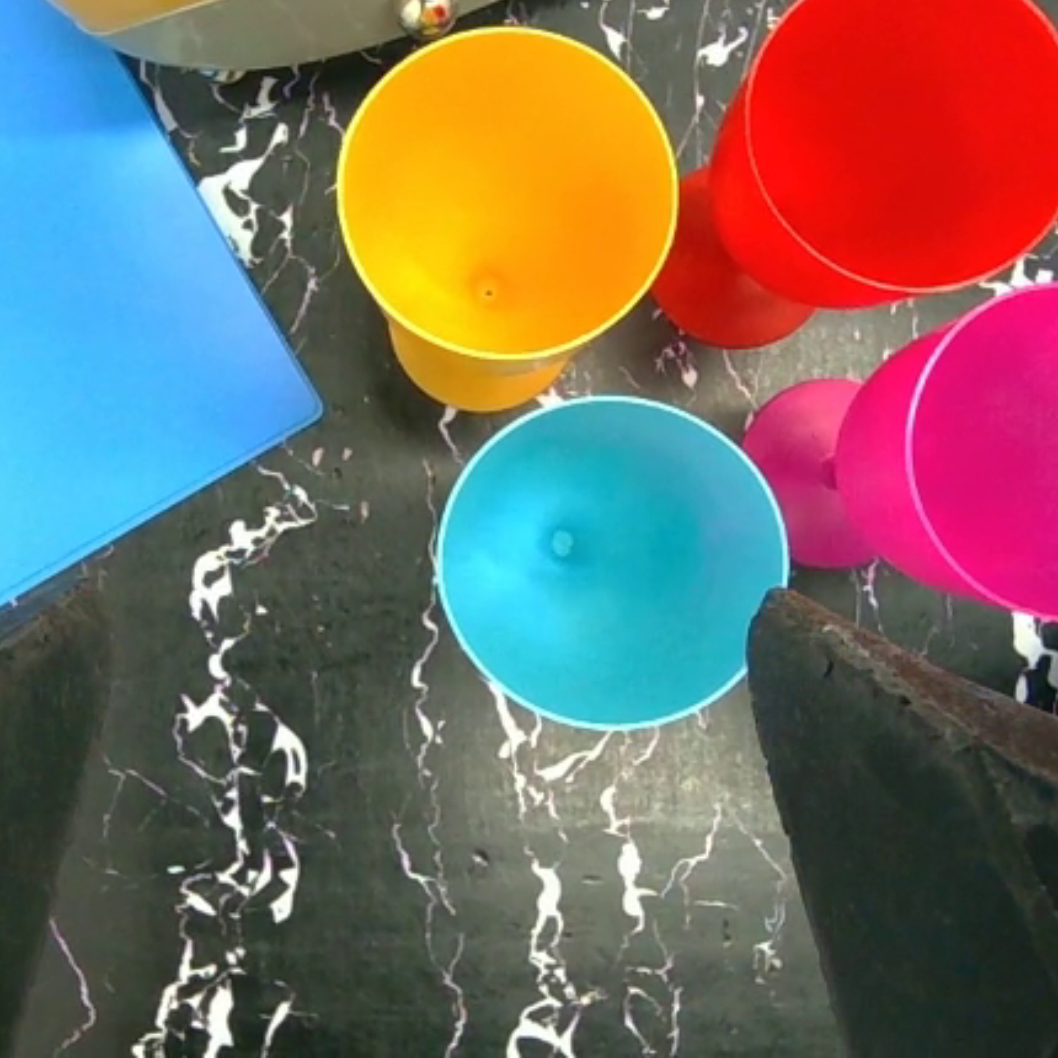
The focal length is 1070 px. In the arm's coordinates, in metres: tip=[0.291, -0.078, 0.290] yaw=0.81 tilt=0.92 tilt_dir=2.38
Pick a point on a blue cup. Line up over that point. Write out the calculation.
Blue cup: pixel (611, 542)
Spot straight below the gripper: (432, 570)
Error right in the picture ~ 0.058 m
Error up in the picture ~ 0.006 m
Picture right, in the arm's axes = (cos(yaw), sin(yaw)) = (cos(0.81), sin(0.81)) = (0.689, 0.724)
Picture up, in the arm's axes = (-sin(yaw), cos(yaw)) = (-0.724, 0.689)
Move = error right * picture right + error up * picture up = 0.058 * (0.689, 0.724) + 0.006 * (-0.724, 0.689) = (0.036, 0.046) m
Goal = tip + move = (0.291, -0.078) + (0.036, 0.046) = (0.327, -0.032) m
Distance to move = sqrt(0.036**2 + 0.046**2) = 0.058 m
Lined up before moving (within 0.02 m)? 0.058 >= 0.02, so no
